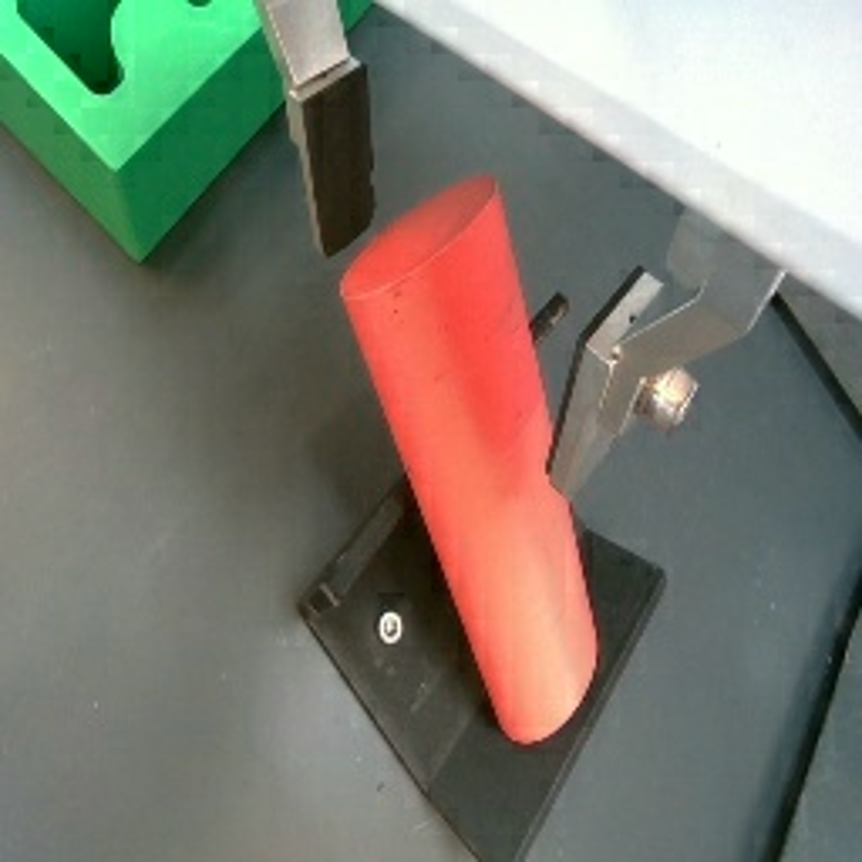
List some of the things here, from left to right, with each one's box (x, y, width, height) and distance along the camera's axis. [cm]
- green block: [0, 0, 283, 259], 18.6 cm
- black plastic base: [300, 485, 363, 377], 21.8 cm
- red cylinder: [340, 175, 256, 569], 13.1 cm

